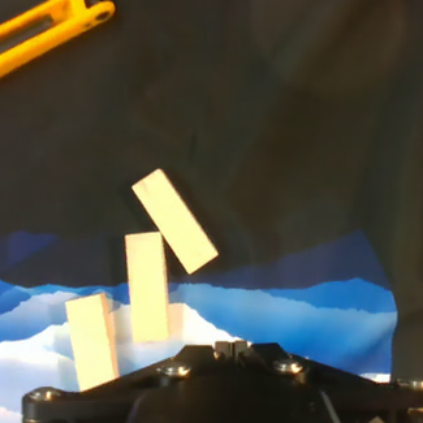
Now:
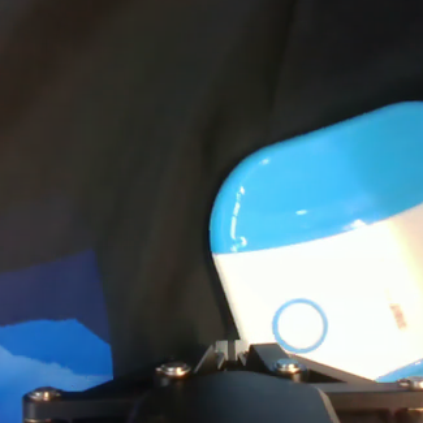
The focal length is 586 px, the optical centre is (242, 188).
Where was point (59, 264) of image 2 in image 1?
[339, 242]
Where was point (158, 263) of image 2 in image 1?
[408, 233]
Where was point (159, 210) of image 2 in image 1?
[403, 196]
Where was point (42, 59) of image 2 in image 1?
[309, 101]
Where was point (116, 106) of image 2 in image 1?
[363, 127]
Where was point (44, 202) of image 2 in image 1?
[323, 199]
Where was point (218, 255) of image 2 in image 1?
out of view
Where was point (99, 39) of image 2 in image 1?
[345, 82]
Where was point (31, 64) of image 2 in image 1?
[302, 106]
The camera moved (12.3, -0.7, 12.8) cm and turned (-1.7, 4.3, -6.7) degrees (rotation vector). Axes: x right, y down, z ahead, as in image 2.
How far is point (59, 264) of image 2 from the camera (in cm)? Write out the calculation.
Match in image 1: (339, 242)
Lens distortion: small
Corrected for the turn = (339, 242) rotated by (1.7, -4.3, 6.7) degrees = (288, 232)
Parallax in x = 288 − 59 = 229 px
Pixels from centre = 288 − 242 = 46 px
Depth = (focal length × move right − pixels from centre × move ahead) / parallax = (586 × 12.3 − 46 × 12.8) / 229 = (7207.8 − 588.8) / 229 = 6619 / 229 = 28.9 cm
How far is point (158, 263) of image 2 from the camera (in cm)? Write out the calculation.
Match in image 1: (408, 233)
Lens distortion: small
Corrected for the turn = (408, 233) rotated by (1.7, -4.3, 6.7) degrees = (356, 231)
Parallax in x = 356 − 158 = 198 px
Pixels from centre = 356 − 242 = 114 px
Depth = (focal length × move right − pixels from centre × move ahead) / parallax = (586 × 12.3 − 114 × 12.8) / 198 = (7207.8 − 1459.2) / 198 = 5748.6 / 198 = 29.0 cm
